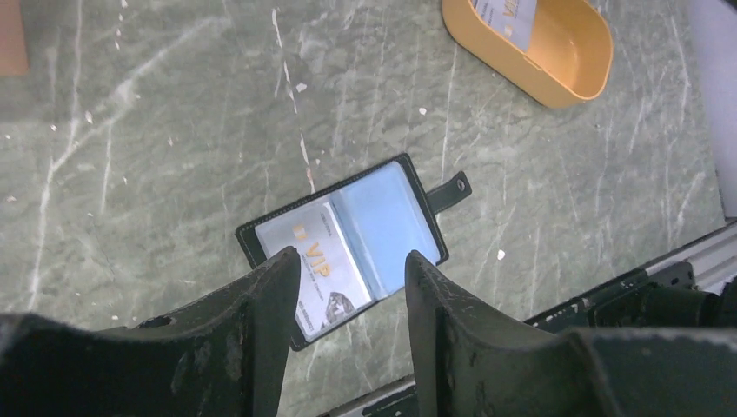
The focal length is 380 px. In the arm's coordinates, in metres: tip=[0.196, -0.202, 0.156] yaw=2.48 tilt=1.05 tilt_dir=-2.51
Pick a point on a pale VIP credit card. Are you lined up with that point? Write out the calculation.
Pale VIP credit card: at (305, 229)
Going straight down, the gripper lands at: (274, 250)
Gap right in the picture ≈ 0.021 m
Gap up in the picture ≈ 0.016 m
Picture right, in the arm's axes = (cos(yaw), sin(yaw)) = (cos(2.48), sin(2.48)) = (-0.789, 0.614)
Picture up, in the arm's axes = (-sin(yaw), cos(yaw)) = (-0.614, -0.789)
Move = gap right · picture right + gap up · picture up = 0.021 · (-0.789, 0.614) + 0.016 · (-0.614, -0.789) = (-0.026, 0.000) m
Target = tip + move = (0.196, -0.202) + (-0.026, 0.000) = (0.170, -0.202) m
Distance to move = √((-0.026)² + 0.000²) = 0.026 m
Lined up (within 0.02 m)? 0.026 ≥ 0.02, so no
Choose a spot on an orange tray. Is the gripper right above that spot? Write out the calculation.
Orange tray: at (564, 69)
Going straight down, the gripper lands at: (274, 250)
Gap right in the picture ≈ 0.309 m
Gap up in the picture ≈ 0.202 m
Picture right, in the arm's axes = (cos(yaw), sin(yaw)) = (cos(2.48), sin(2.48)) = (-0.789, 0.614)
Picture up, in the arm's axes = (-sin(yaw), cos(yaw)) = (-0.614, -0.789)
Move = gap right · picture right + gap up · picture up = 0.309 · (-0.789, 0.614) + 0.202 · (-0.614, -0.789) = (-0.368, 0.030) m
Target = tip + move = (0.196, -0.202) + (-0.368, 0.030) = (-0.172, -0.172) m
Distance to move = √((-0.368)² + 0.030²) = 0.369 m
Lined up (within 0.02 m)? 0.369 ≥ 0.02, so no
